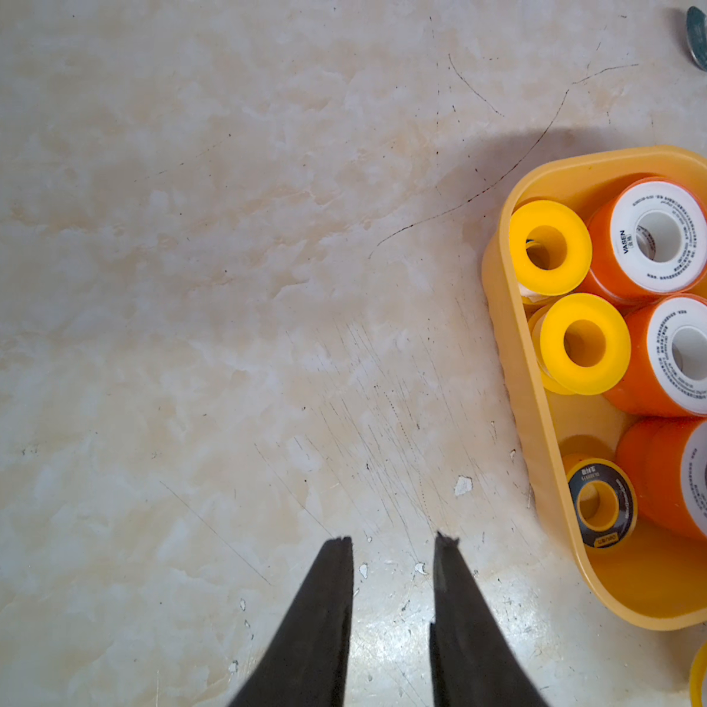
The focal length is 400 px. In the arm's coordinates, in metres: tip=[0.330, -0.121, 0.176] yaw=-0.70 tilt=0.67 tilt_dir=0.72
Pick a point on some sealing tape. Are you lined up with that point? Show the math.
Sealing tape: at (601, 489)
Going straight down, the gripper lands at: (354, 476)
Error right in the image ≈ 0.156 m
Error up in the image ≈ -0.008 m
Image right, in the arm's axes = (cos(yaw), sin(yaw)) = (cos(-0.70), sin(-0.70)) = (0.765, -0.644)
Image up, in the arm's axes = (-sin(yaw), cos(yaw)) = (0.644, 0.765)
Move = error right × image right + error up × image up = 0.156 × (0.765, -0.644) + (-0.008) × (0.644, 0.765) = (0.114, -0.107) m
Goal = tip + move = (0.330, -0.121) + (0.114, -0.107) = (0.444, -0.228) m
Distance to move = √(0.114² + (-0.107)²) = 0.156 m
Lined up (within 0.02 m)? 0.156 ≥ 0.02, so no
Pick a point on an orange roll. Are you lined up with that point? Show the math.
Orange roll: at (683, 379)
Going straight down, the gripper lands at: (354, 476)
Error right in the image ≈ 0.188 m
Error up in the image ≈ 0.053 m
Image right, in the arm's axes = (cos(yaw), sin(yaw)) = (cos(-0.70), sin(-0.70)) = (0.765, -0.644)
Image up, in the arm's axes = (-sin(yaw), cos(yaw)) = (0.644, 0.765)
Move = error right × image right + error up × image up = 0.188 × (0.765, -0.644) + 0.053 × (0.644, 0.765) = (0.178, -0.081) m
Goal = tip + move = (0.330, -0.121) + (0.178, -0.081) = (0.508, -0.202) m
Distance to move = √(0.178² + (-0.081)²) = 0.196 m
Lined up (within 0.02 m)? 0.196 ≥ 0.02, so no
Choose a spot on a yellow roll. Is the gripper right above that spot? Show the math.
Yellow roll: at (550, 241)
Going straight down, the gripper lands at: (354, 476)
Error right in the image ≈ 0.122 m
Error up in the image ≈ 0.137 m
Image right, in the arm's axes = (cos(yaw), sin(yaw)) = (cos(-0.70), sin(-0.70)) = (0.765, -0.644)
Image up, in the arm's axes = (-sin(yaw), cos(yaw)) = (0.644, 0.765)
Move = error right × image right + error up × image up = 0.122 × (0.765, -0.644) + 0.137 × (0.644, 0.765) = (0.182, 0.026) m
Goal = tip + move = (0.330, -0.121) + (0.182, 0.026) = (0.512, -0.095) m
Distance to move = √(0.182² + 0.026²) = 0.184 m
Lined up (within 0.02 m)? 0.184 ≥ 0.02, so no
